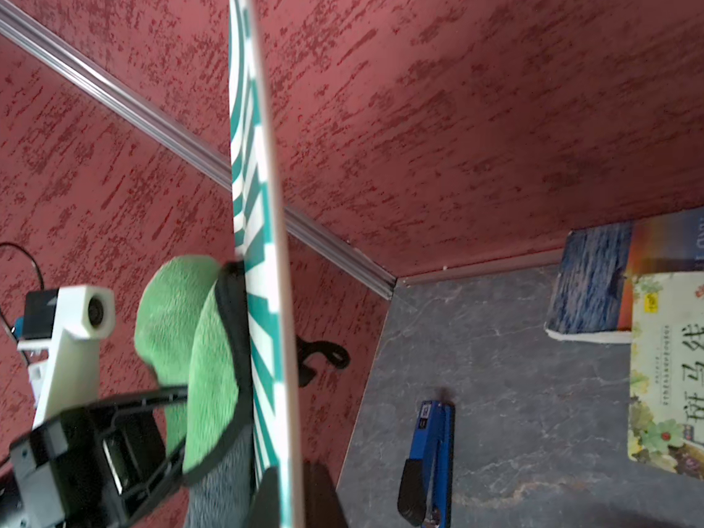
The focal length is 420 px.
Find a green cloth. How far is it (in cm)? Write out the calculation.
Location: (180, 339)
Edges: (171, 261), (200, 462)
Size in the image = sqrt((200 - 171)^2 + (462 - 261)^2) = 203 px
Physical size: about 11.2 cm
Depth = focal length * physical size / size in the image = 420 * 11.2 / 203 = 23.2 cm
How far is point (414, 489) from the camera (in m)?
0.508
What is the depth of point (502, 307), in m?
0.598
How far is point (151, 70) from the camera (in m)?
0.610
